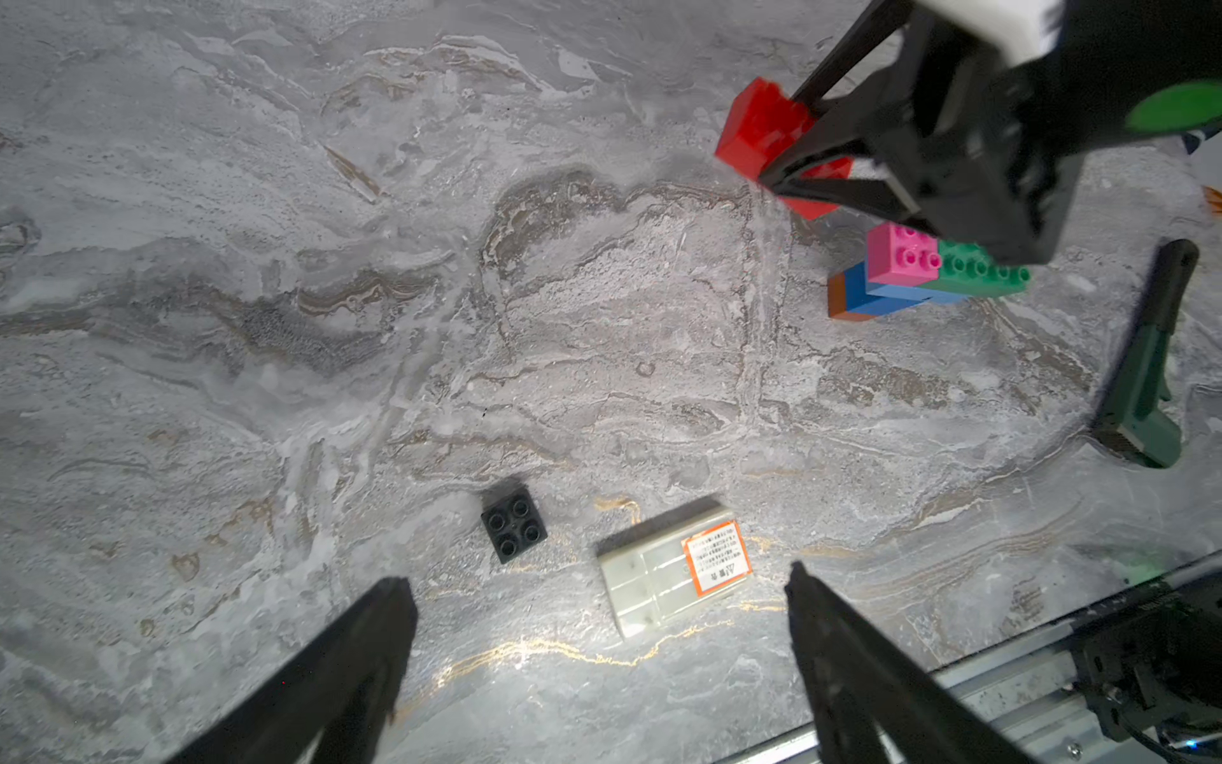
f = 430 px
Operator: Hey, quick question: would the loose black brick seen at [514, 523] be narrow enough for the gripper if the fingers open to 0.06 m? Answer yes or no.
Robot: yes
Operator: Please say whether the loose black brick seen at [514, 523] appears left or right of the orange label in the photo.
Robot: left
